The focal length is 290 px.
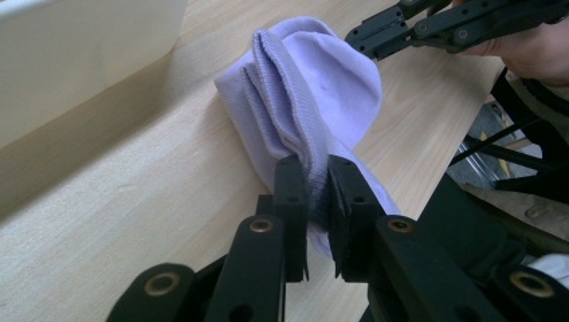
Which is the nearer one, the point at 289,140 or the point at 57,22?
the point at 57,22

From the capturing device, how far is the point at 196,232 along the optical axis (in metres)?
0.15

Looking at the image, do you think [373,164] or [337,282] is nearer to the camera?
[337,282]

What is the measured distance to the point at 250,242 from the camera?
0.07m

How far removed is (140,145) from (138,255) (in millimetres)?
53

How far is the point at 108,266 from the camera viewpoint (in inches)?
5.06

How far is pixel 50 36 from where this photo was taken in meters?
0.08

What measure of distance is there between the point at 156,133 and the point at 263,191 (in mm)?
65

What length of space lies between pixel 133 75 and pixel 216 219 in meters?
0.09

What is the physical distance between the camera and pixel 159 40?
13.7 cm

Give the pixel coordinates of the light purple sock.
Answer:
[316,101]

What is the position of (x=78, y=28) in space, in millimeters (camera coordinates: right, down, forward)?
(-63, -40, 88)

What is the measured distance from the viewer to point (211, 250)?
5.87 inches

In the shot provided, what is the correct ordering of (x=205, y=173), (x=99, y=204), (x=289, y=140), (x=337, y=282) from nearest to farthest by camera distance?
(x=289, y=140)
(x=99, y=204)
(x=205, y=173)
(x=337, y=282)

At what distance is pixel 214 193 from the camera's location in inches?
6.12

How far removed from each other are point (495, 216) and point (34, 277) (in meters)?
0.50

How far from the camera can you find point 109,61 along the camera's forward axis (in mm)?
118

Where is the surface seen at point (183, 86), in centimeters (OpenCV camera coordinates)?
(-5.6, -4.1, 16.0)
